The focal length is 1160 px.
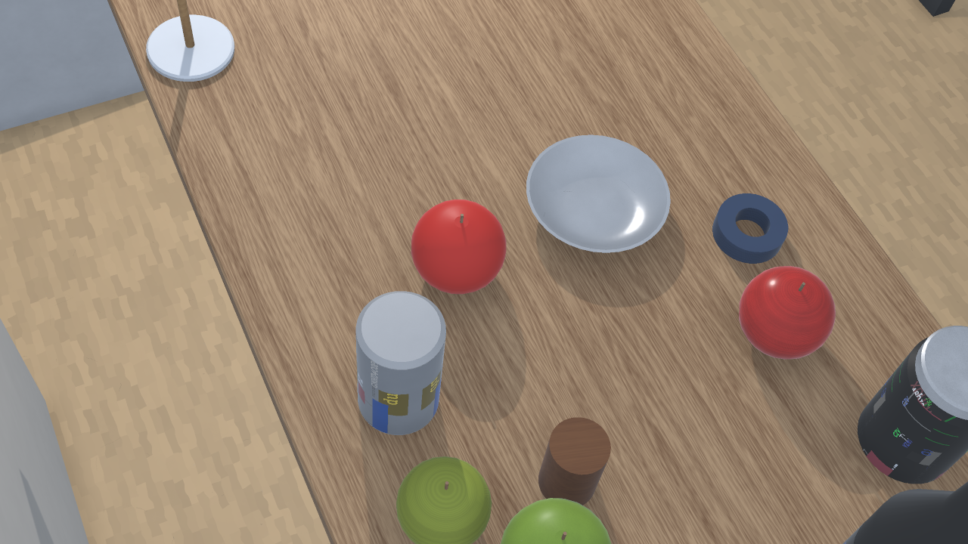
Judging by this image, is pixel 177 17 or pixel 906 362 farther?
pixel 177 17

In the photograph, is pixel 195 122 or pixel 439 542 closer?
pixel 439 542

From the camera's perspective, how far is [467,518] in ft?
2.761

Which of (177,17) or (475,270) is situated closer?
(475,270)

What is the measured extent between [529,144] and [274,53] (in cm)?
26.8

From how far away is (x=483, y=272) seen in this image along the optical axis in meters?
0.964

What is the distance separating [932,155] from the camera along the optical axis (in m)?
2.367

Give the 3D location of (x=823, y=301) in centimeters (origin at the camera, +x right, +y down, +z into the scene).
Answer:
(27.8, 2.4, 95.3)

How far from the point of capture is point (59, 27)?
6.799ft

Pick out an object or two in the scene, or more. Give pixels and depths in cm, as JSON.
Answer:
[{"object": "cylinder", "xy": [574, 460], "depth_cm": 85.9}, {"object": "can", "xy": [399, 361], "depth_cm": 83.2}]

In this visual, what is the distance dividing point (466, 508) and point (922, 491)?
311 mm

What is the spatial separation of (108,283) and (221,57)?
1047 millimetres

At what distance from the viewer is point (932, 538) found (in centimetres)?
68.1

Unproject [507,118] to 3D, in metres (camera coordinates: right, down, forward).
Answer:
(0.023, -0.148, 1.119)

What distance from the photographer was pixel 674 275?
1.037 meters

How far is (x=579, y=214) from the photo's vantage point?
3.477 feet

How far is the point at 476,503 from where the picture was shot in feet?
2.777

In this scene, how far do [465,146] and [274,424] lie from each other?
0.978m
